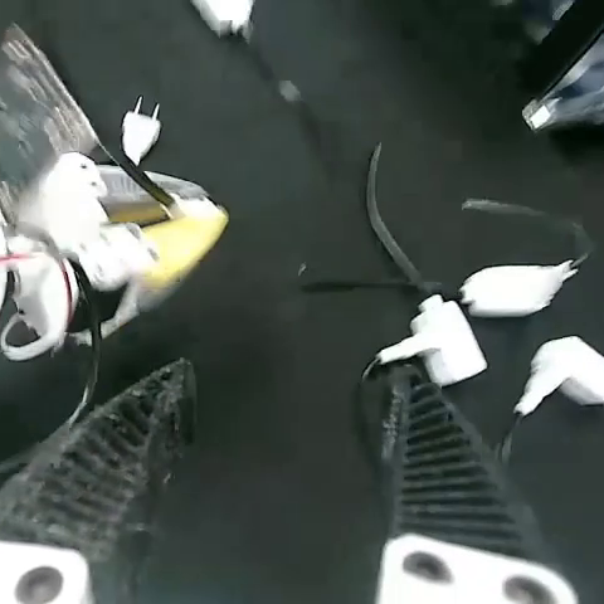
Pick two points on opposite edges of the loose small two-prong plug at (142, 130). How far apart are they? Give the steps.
Actual size ≈ 2.9 cm
Edges: (123, 117), (156, 141)
Size in the image = √((156 − 123)² + (141 − 117)²) = 41 px
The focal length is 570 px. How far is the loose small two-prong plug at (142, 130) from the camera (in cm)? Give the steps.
Distance = focal length × actual size ÷ size in the image = 570 × 2.9 ÷ 41 = 40.3 cm
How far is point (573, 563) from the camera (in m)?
0.374
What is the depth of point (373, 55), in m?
0.474
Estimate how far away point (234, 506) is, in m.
0.344
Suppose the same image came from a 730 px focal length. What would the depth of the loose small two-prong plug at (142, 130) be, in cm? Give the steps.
Distance = focal length × actual size ÷ size in the image = 730 × 2.9 ÷ 41 = 51.6 cm
